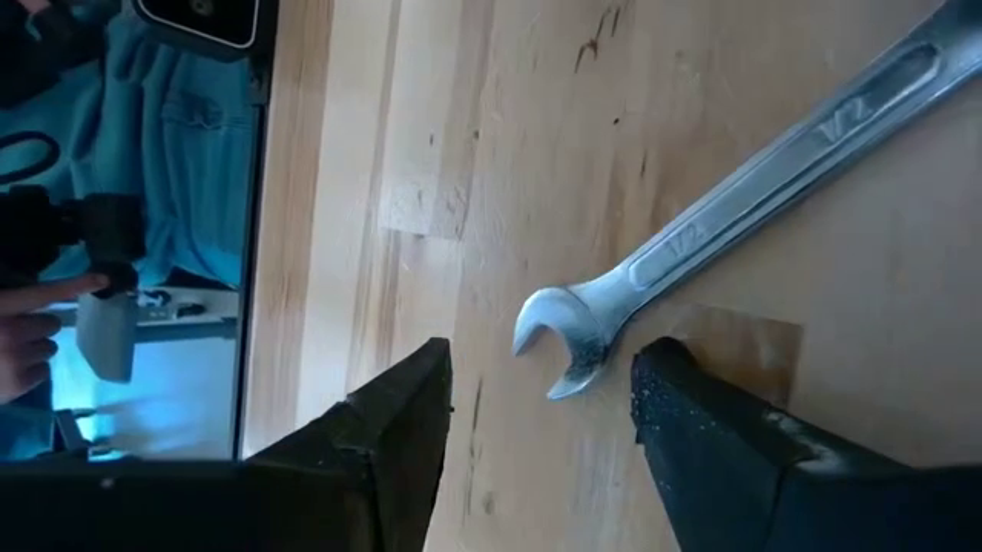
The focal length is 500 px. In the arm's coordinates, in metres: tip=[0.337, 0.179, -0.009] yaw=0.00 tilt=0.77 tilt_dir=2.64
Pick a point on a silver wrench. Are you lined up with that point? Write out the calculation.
Silver wrench: pixel (932, 62)
Where the gripper would land if lowered straight down: (545, 363)
Error right in the picture: about 0.064 m
Error up in the picture: about 0.047 m
Picture right, in the arm's axes = (cos(yaw), sin(yaw)) = (cos(0.00), sin(0.00)) = (1.000, 0.000)
Picture up, in the arm's axes = (-sin(yaw), cos(yaw)) = (0.000, 1.000)
Move = error right * picture right + error up * picture up = 0.064 * (1.000, 0.000) + 0.047 * (0.000, 1.000) = (0.064, 0.047) m
Target = tip + move = (0.337, 0.179) + (0.064, 0.047) = (0.401, 0.226) m
Length of the move = sqrt(0.064^2 + 0.047^2) = 0.079 m
Lined up (within 0.02 m)? 0.079 >= 0.02, so no
